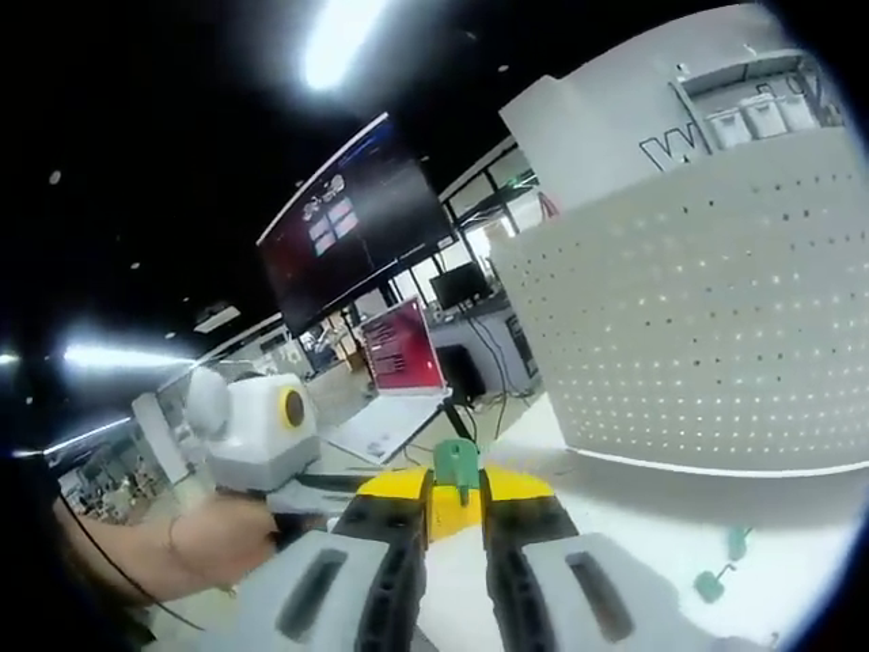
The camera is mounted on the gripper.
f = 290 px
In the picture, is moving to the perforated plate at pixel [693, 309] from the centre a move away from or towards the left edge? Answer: Away from
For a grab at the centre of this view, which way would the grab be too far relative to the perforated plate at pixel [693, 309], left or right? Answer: Left
